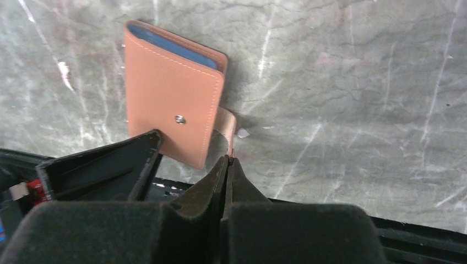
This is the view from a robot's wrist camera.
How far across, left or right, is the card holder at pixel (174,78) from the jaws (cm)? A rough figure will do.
Left: 4 cm.
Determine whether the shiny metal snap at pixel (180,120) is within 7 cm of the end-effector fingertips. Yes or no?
Yes.
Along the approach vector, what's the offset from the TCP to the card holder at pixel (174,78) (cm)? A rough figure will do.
~4 cm.
